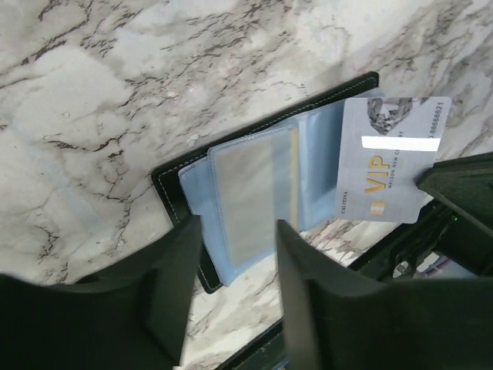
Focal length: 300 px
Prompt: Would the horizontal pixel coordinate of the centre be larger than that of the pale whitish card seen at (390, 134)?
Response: no

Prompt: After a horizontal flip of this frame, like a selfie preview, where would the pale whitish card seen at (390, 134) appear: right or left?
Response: left

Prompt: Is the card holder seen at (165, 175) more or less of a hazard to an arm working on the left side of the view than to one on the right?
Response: more

